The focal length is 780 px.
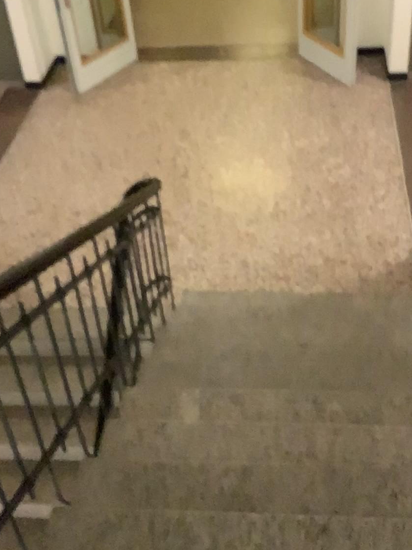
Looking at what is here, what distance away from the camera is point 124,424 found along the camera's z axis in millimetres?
3342

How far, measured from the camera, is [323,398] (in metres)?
3.53

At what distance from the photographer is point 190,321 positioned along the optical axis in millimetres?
4772

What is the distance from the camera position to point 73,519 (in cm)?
259

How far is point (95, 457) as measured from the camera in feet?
9.95

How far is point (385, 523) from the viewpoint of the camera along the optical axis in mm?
2516

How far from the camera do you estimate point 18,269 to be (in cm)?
231

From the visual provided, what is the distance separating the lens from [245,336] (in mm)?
4455

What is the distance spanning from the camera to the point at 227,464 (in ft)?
9.65
